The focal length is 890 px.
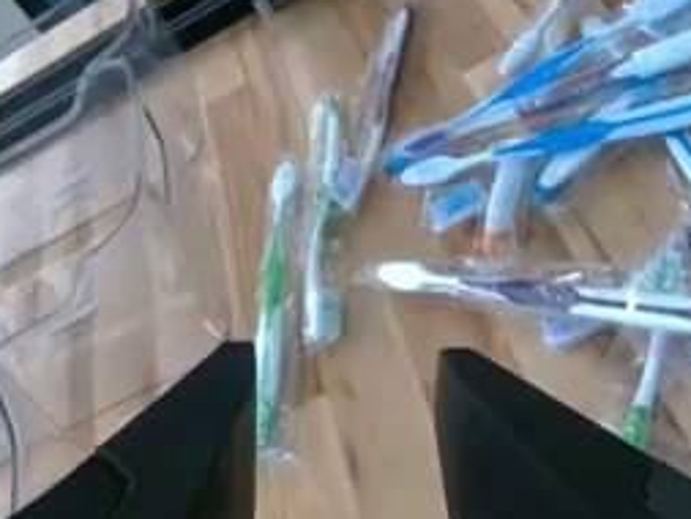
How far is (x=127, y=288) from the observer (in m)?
0.55

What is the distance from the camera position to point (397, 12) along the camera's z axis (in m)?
0.59

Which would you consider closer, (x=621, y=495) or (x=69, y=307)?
(x=621, y=495)

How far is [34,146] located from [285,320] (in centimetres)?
36.4

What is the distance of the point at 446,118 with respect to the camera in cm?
51.8

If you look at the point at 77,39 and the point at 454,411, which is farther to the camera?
the point at 77,39

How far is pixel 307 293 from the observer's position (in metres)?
0.47

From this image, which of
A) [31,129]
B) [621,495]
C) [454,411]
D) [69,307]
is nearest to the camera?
[621,495]

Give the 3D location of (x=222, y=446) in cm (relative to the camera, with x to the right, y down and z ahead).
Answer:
(-1.1, 1.6, 7.6)

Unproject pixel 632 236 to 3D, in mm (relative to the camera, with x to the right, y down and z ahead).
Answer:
(128, -11, 409)

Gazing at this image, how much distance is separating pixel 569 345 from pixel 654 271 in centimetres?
4.8

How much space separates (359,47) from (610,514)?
564mm

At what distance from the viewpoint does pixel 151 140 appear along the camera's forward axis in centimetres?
65.0

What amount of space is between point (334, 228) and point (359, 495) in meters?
0.16

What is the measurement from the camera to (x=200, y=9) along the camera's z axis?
0.71 metres

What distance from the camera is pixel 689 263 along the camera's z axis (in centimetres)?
37.7

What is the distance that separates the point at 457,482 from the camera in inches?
3.92

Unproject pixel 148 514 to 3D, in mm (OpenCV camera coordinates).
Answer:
(-14, 19, 64)

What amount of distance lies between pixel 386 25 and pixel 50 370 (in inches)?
12.54

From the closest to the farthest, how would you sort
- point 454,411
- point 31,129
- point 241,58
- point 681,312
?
point 454,411 → point 681,312 → point 241,58 → point 31,129

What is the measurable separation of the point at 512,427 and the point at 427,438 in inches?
12.48

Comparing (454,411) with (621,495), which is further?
(454,411)

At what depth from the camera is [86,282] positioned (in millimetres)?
577
